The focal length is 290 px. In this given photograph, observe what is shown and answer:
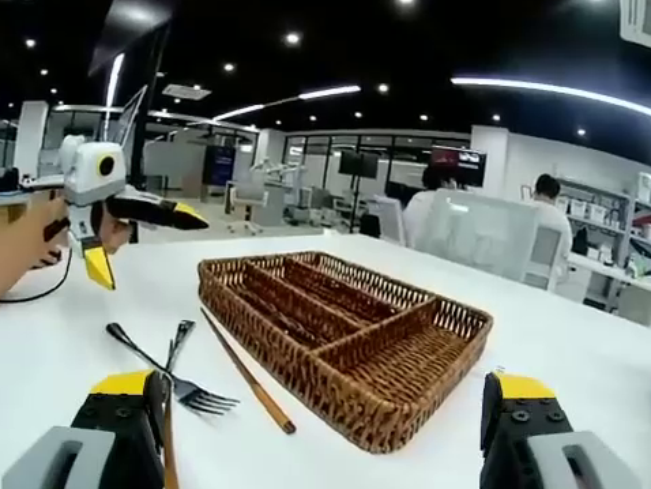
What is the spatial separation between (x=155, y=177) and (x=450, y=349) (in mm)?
5855

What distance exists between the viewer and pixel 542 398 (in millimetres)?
69

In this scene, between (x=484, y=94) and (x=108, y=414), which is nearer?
(x=108, y=414)

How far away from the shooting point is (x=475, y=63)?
2.818 metres

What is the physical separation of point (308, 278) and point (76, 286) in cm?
38.8

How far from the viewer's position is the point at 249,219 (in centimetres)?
462.5

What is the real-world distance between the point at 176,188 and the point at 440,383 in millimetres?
5878

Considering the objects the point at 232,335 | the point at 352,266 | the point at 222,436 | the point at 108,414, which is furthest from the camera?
the point at 352,266

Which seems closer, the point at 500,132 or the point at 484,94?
the point at 484,94

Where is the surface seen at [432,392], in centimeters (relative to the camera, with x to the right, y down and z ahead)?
(8.0, 11.0, 18.3)

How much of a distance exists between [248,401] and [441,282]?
57.4 centimetres

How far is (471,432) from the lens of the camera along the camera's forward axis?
0.650ft

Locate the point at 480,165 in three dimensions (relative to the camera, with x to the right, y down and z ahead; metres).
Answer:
(1.663, -0.850, 2.694)

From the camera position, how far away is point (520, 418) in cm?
6.2

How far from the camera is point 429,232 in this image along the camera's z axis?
1.083 meters

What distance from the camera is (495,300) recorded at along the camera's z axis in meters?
0.578

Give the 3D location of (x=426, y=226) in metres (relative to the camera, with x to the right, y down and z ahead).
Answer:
(0.404, -0.071, 1.096)

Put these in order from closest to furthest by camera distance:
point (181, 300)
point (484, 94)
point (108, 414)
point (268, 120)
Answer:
1. point (108, 414)
2. point (181, 300)
3. point (484, 94)
4. point (268, 120)

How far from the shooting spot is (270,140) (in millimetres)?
5532

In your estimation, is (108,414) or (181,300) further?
(181,300)

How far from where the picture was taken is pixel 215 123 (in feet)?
17.122

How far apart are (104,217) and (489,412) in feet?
1.286

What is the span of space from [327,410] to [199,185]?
5.853 metres
